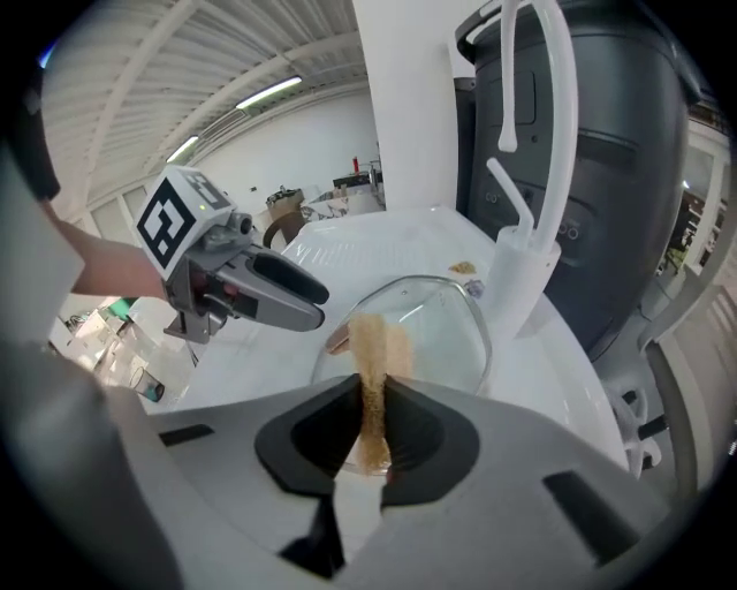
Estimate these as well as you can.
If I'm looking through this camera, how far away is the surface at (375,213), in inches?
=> Close to 21.2 in.
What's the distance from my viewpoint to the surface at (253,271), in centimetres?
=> Close to 14.2 cm.
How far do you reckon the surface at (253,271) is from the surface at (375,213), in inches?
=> Roughly 18.7 in.
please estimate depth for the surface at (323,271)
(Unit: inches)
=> I'd estimate 15.6 in.
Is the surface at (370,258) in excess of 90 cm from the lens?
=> nope
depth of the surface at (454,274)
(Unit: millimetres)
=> Around 275 mm.
